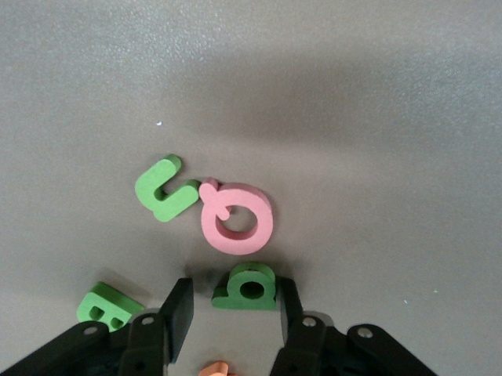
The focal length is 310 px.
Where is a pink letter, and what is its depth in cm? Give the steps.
Location: (218, 199)
Edge pixels: (201, 216), (271, 216)
Size in pixels = 271 - 201 = 70 px
True size ≈ 3.1 cm
Distance from the camera = focal length · true size / size in pixels = 310 · 3.1 / 70 = 13.7 cm
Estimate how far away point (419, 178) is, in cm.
12.9
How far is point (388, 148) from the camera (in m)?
0.126
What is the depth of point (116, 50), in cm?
11.9
